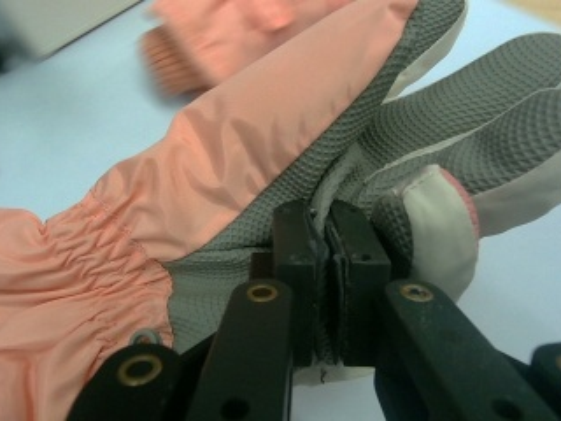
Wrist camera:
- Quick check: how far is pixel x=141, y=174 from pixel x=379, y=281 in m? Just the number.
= 0.104
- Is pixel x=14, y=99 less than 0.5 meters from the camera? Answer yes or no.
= Yes
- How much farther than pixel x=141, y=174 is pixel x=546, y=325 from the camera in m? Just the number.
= 0.037
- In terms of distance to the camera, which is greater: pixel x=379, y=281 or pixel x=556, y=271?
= pixel x=556, y=271
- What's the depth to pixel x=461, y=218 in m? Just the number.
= 0.080
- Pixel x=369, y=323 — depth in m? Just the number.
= 0.077
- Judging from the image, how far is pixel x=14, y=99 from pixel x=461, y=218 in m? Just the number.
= 0.299
